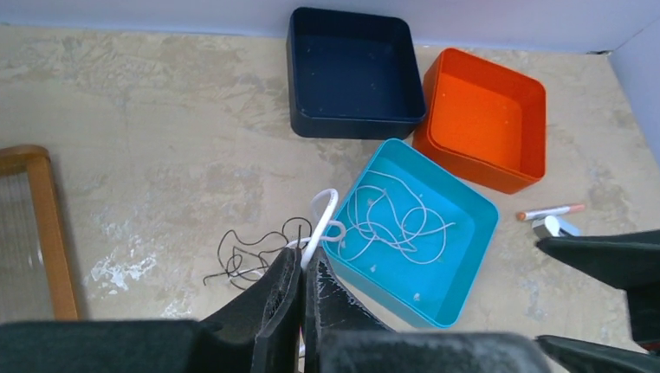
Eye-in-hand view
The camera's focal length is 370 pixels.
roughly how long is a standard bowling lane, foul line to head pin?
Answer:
It's 60 feet, or about 18.3 m.
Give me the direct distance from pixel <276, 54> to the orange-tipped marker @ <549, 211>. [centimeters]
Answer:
48.3 centimetres.
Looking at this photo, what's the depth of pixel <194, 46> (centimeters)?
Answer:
54.4 centimetres.
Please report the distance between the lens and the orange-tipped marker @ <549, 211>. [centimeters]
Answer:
56.9 centimetres.
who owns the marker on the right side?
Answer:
I can't tell who owns it from a photo.
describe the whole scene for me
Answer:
A dark gripper is holding a white cable over a worn, beige surface, with a tangle of black cable just behind it. Three open bins, dark navy, orange and teal, sit nearby, and the teal one has a loose white cable in it. There's a marker on the right and a wooden-framed object at the left edge.
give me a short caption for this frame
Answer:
Gripper sorting cables into bins
